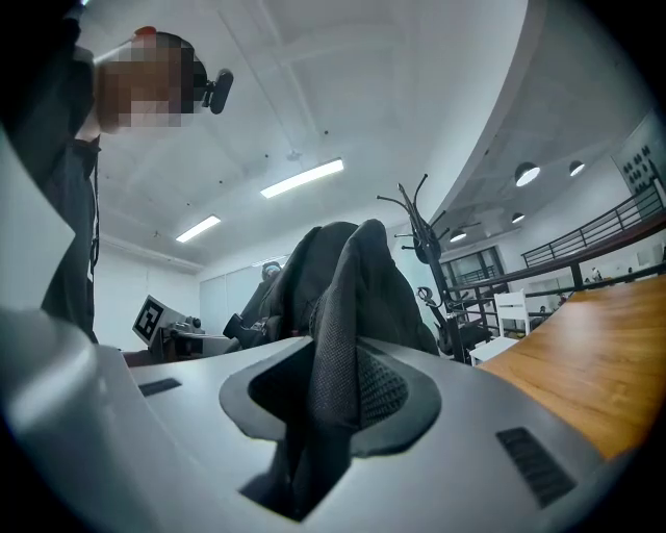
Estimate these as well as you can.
### If I'm looking through this camera, how far away is the spot at (x=475, y=339)?
(A) 1.13 meters
(B) 1.63 meters
A

### Guess how far the spot at (x=463, y=214) is from the lens.
(A) 1.29 meters
(B) 2.18 meters
(C) 3.68 meters
(D) 0.76 meters
C

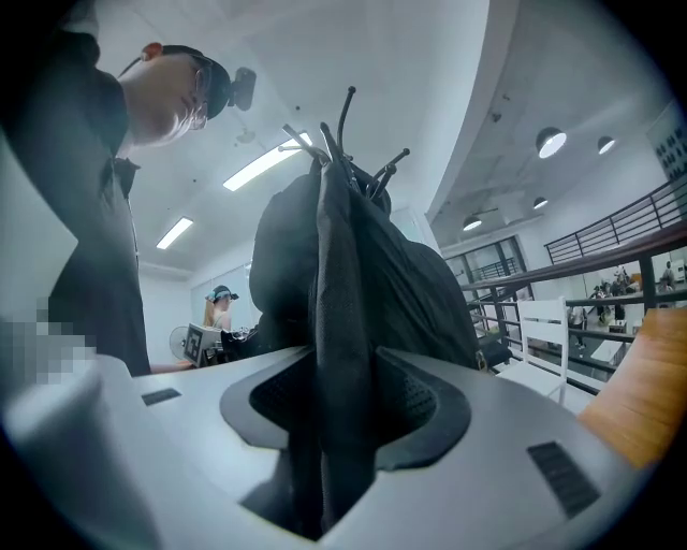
### If I'm looking through this camera, how far away is the spot at (x=492, y=201)?
(A) 1.22 meters
(B) 3.16 meters
(C) 1.96 meters
B

### Guess how far the spot at (x=411, y=214) is from the lens.
(A) 4.34 meters
(B) 2.21 meters
B

